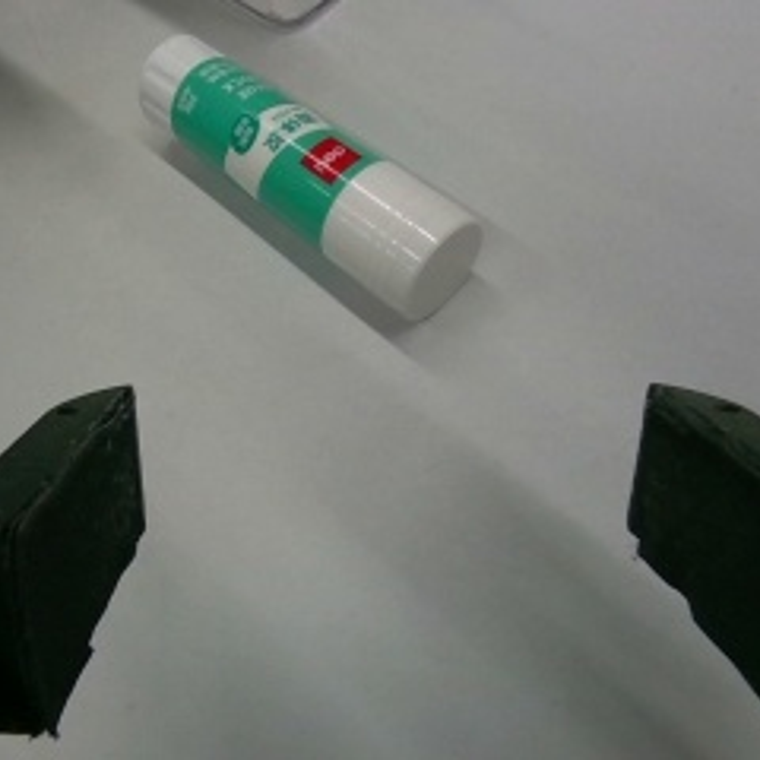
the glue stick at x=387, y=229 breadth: 0.9 in
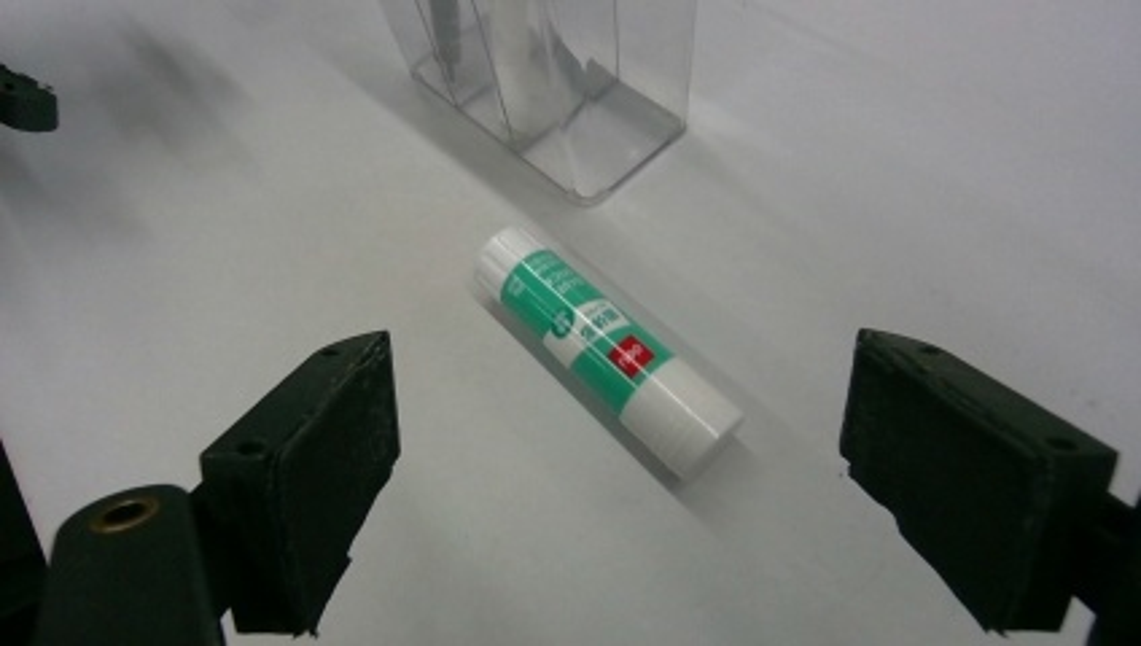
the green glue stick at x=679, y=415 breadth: 0.9 in
